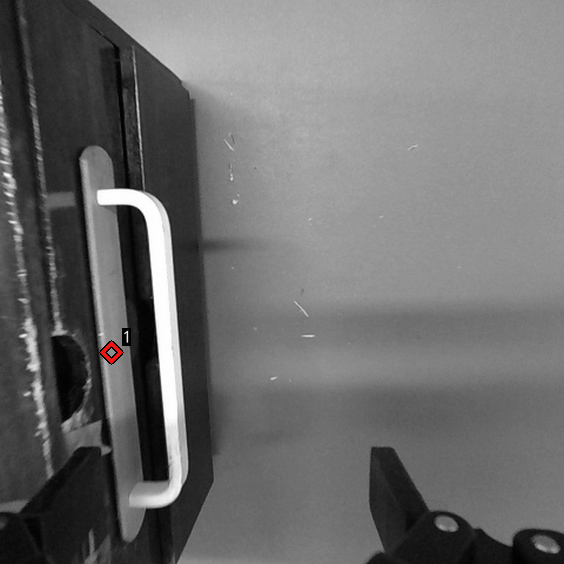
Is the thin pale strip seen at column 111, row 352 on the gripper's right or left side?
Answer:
Left.
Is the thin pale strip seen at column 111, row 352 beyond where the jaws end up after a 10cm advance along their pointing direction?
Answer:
No.
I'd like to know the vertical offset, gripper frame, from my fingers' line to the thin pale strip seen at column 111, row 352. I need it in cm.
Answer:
Up: 2.7cm.
